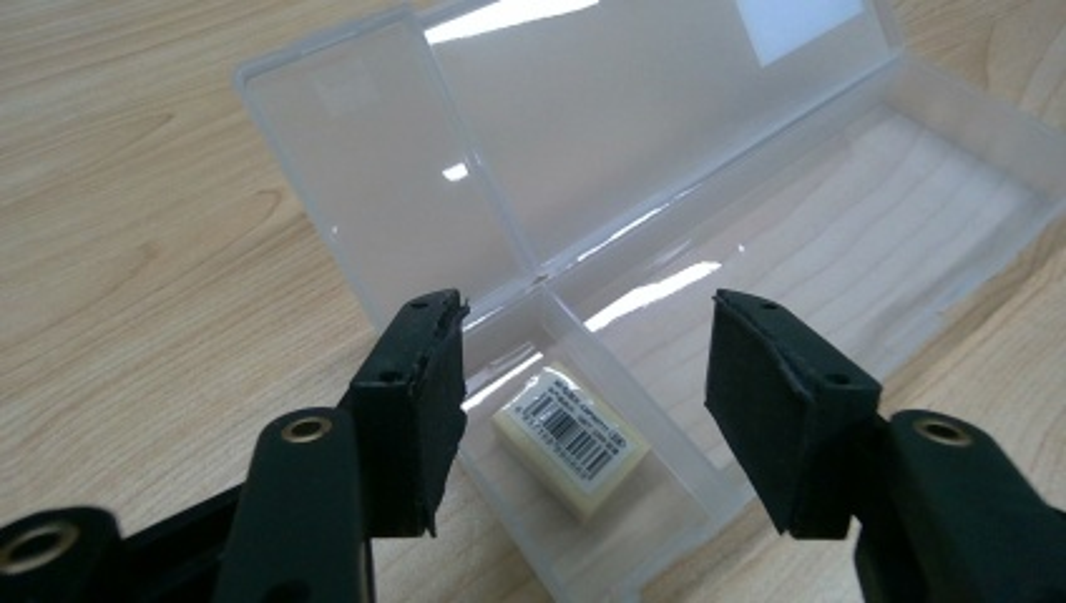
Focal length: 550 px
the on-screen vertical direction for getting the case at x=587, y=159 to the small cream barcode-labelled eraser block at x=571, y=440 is down
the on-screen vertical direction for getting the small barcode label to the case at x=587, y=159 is up
